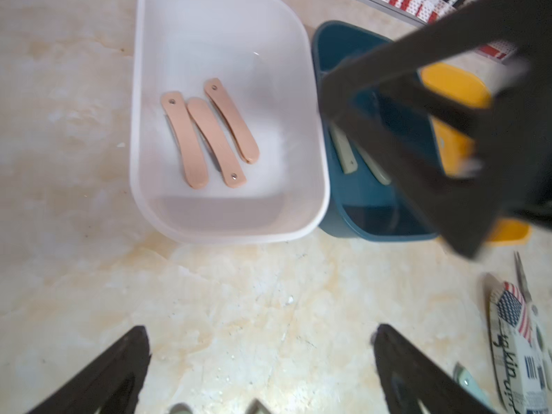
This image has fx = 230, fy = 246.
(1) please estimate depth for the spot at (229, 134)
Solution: It's roughly 0.261 meters from the lens.
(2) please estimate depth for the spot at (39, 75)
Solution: It's roughly 0.198 meters from the lens.
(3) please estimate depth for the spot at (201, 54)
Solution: It's roughly 0.266 meters from the lens.
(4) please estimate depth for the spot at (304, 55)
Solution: It's roughly 0.248 meters from the lens.
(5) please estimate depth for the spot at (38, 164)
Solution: It's roughly 0.185 meters from the lens.
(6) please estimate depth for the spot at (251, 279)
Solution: It's roughly 0.238 meters from the lens.
